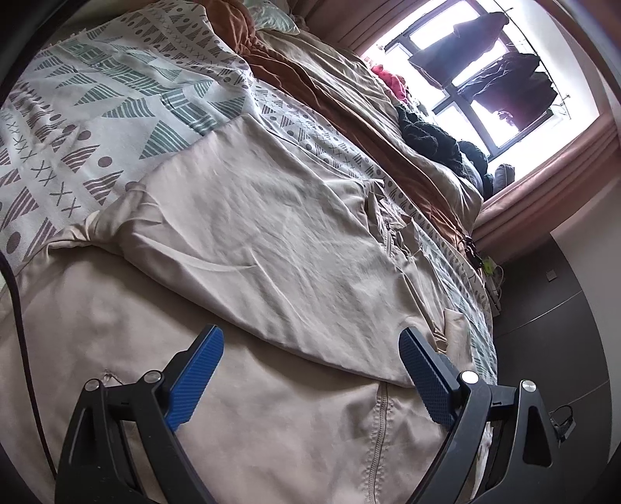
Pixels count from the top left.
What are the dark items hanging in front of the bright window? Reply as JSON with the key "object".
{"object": "clothes"}

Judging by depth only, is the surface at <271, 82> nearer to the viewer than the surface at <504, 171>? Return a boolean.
true

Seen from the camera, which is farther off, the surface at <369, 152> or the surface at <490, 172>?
the surface at <490, 172>

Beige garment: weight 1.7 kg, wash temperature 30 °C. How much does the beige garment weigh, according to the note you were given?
The beige garment weighs 1.7 kg.

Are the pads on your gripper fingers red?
No, they are blue.

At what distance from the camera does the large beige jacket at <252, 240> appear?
~21.0 cm

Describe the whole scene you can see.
A beige garment with a zipper is spread out and partly folded on a bed with patterned bedding, and two black gripper fingers with blue pads reach in from the bottom. More fabric and a rust-coloured cloth lie further along the bed. Behind it, dark clothes hang in front of a bright window with pinkish curtains.

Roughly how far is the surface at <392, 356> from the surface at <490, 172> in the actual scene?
~180.2 cm

